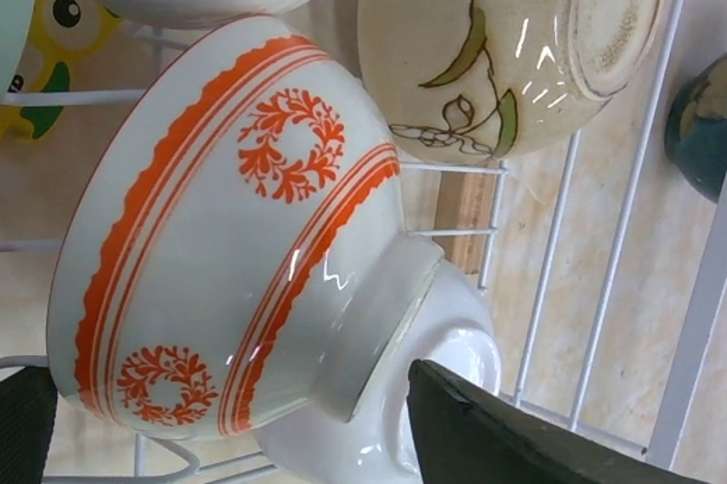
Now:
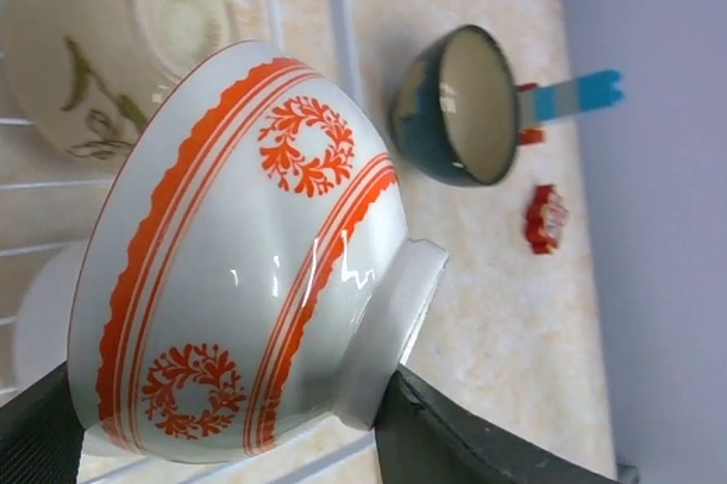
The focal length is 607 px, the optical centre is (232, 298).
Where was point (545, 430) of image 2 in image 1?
[681, 466]
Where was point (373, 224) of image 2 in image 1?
moved
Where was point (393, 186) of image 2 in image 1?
moved
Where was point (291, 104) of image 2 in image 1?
moved
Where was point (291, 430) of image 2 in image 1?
moved
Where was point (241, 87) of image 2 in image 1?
moved
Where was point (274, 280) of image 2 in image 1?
moved
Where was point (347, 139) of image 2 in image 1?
moved
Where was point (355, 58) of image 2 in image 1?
[665, 30]
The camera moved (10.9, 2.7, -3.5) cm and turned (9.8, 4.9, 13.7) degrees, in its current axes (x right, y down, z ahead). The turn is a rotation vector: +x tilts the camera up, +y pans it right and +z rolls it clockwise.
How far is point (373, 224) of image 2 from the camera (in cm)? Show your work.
Match in image 1: it moved, so can't triangulate
Depth by eye ≈ 12.7 cm
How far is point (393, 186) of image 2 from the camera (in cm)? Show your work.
Match in image 1: it moved, so can't triangulate
Depth by eye ≈ 13.6 cm
